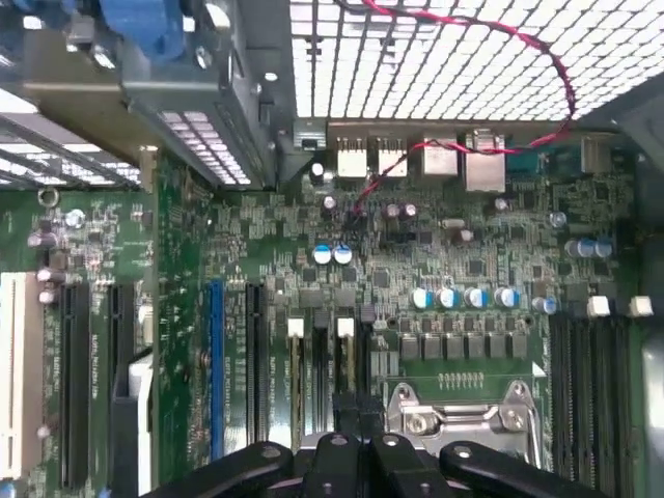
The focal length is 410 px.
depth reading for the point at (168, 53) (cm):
8.1
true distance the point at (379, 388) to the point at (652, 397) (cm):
13.3
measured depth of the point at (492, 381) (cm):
19.5
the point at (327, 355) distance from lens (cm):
18.9
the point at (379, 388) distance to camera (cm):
19.2
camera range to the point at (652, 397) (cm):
19.7
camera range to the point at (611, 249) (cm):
19.3
